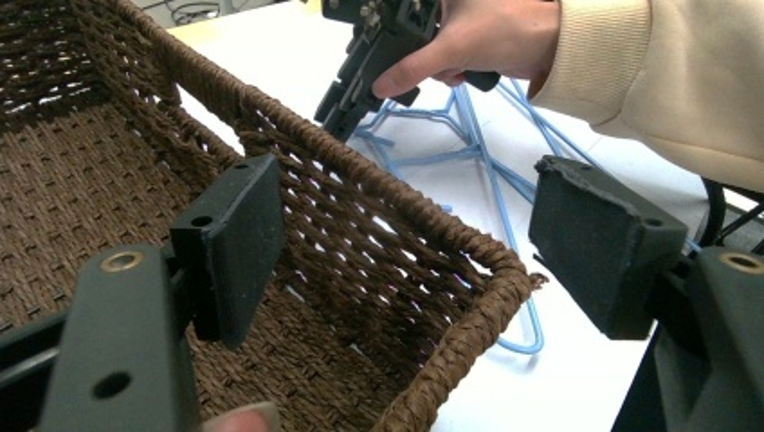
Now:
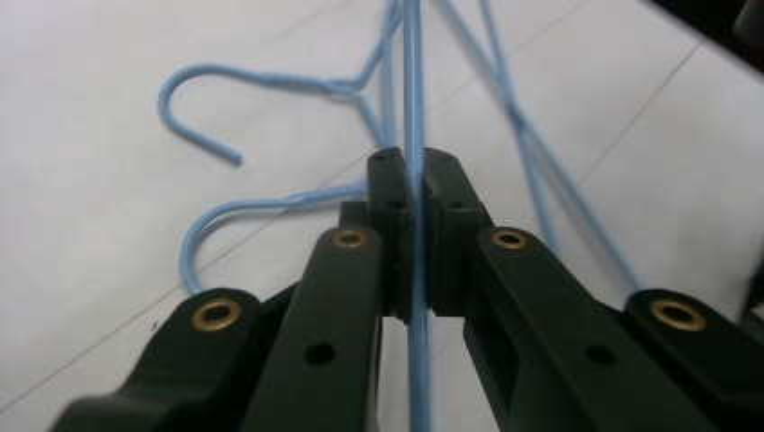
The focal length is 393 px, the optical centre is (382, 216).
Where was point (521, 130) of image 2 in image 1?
[544, 129]
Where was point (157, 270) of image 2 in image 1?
hidden
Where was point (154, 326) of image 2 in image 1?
hidden
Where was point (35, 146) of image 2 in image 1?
hidden
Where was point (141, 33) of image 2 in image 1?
hidden
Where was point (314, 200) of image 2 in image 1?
[436, 160]
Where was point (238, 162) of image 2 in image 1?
[393, 146]
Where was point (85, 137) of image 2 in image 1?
hidden
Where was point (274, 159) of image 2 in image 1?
[411, 144]
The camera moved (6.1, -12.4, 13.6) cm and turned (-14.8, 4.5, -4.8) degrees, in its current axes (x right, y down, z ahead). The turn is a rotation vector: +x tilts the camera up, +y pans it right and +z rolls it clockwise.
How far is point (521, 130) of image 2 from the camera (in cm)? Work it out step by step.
Same point in image 1: (544, 129)
Lens distortion: small
With the camera's turn undone = (544, 129) rotated by (14.8, -4.5, 4.8) degrees = (533, 32)
Disparity in y = 32 - 130 = -98 px
Pixels from centre = 32 - 216 = -184 px
Depth = (focal length × move down - pixels from centre × move ahead) / disparity = (393 × (-12.4) - (-184) × 13.6) / (-98) = (-4873.2 - (-2502.4)) / (-98) = -2370.8 / (-98) = 24.2 cm
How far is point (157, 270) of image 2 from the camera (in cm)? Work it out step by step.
Same point in image 1: hidden, so can't triangulate
Depth ≈ 15.5 cm
